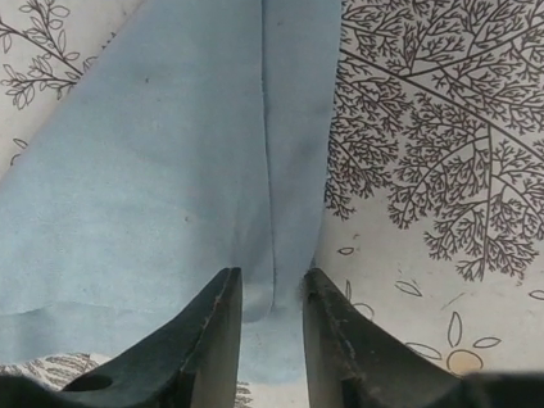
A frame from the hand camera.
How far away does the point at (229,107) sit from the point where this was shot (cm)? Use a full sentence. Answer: The distance from the camera to the point at (229,107) is 13.8 cm.
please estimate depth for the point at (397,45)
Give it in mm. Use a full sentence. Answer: The point at (397,45) is at a depth of 125 mm.
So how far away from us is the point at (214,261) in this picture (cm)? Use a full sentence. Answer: The camera sees the point at (214,261) at a depth of 15.5 cm.
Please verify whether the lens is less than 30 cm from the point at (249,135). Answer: yes
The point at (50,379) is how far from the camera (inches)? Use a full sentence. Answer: The depth of the point at (50,379) is 7.4 in.
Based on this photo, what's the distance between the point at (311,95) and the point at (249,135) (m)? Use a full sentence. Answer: The point at (311,95) and the point at (249,135) sit about 0.018 m from each other.
